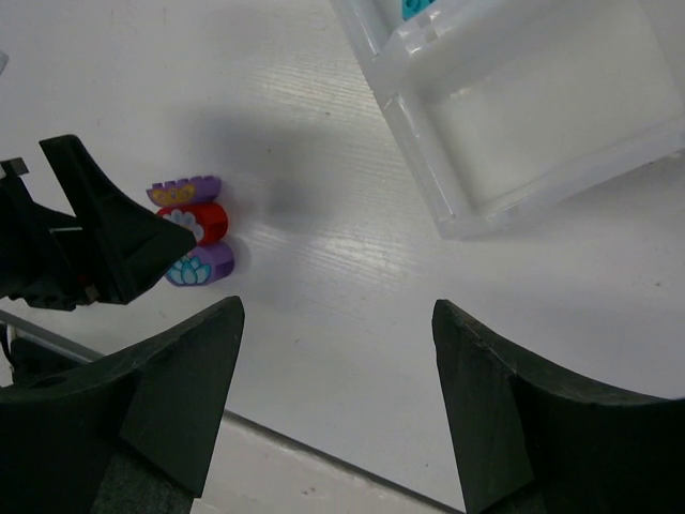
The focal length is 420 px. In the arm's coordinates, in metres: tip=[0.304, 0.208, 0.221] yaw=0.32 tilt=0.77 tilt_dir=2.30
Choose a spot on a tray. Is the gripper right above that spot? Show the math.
Tray: at (428, 187)
Where the gripper would land: (440, 235)
Error right in the picture ≈ -0.003 m
Error up in the picture ≈ 0.039 m
Picture right, in the arm's axes = (cos(yaw), sin(yaw)) = (cos(0.32), sin(0.32)) = (0.949, 0.315)
Picture up, in the arm's axes = (-sin(yaw), cos(yaw)) = (-0.315, 0.949)
Move = error right × picture right + error up × picture up = -0.003 × (0.949, 0.315) + 0.039 × (-0.315, 0.949) = (-0.015, 0.036) m
New position = tip + move = (0.304, 0.208) + (-0.015, 0.036) = (0.289, 0.244) m
Length of the move = √((-0.015)² + 0.036²) = 0.039 m
Lined up (within 0.02 m)? 0.039 ≥ 0.02, so no
